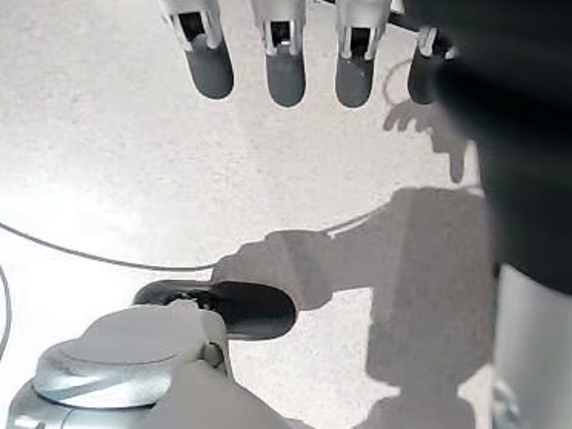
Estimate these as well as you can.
Give me the range from the camera to the point at column 277, row 151.
A: 8.0 inches B: 14.0 inches C: 24.4 inches
Answer:
C
Estimate the true distance between the point at column 277, row 151 and the point at column 374, row 360.
A: 12.0 inches B: 53.3 inches C: 25.3 inches D: 5.7 inches
Answer:
A
How far back from the lens is the point at column 374, row 360?
A: 7.1 inches B: 16.1 inches C: 24.1 inches D: 10.7 inches
Answer:
C
